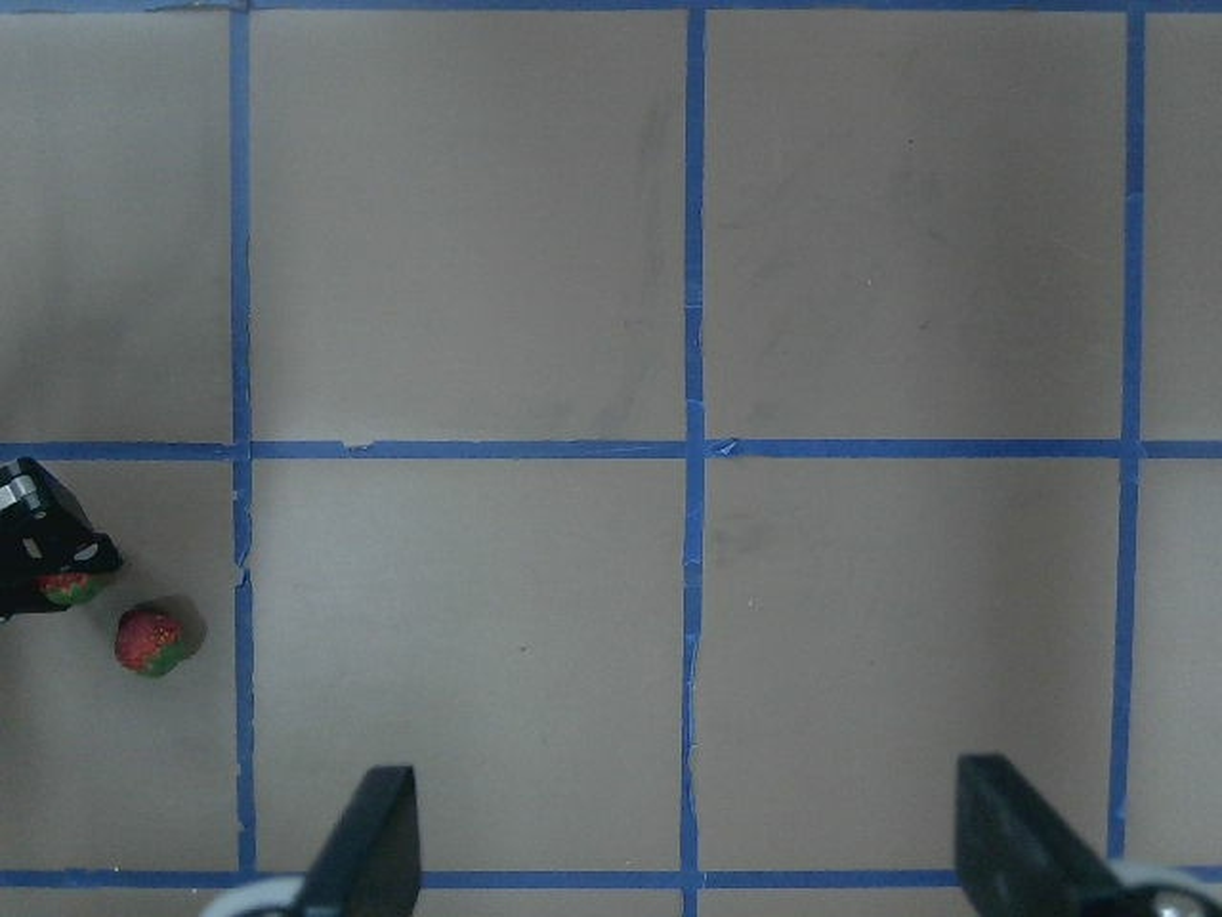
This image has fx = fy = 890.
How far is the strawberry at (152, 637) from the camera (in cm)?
45.2
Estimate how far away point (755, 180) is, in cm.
46.9
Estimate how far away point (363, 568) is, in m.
0.479
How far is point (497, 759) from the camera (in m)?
0.485
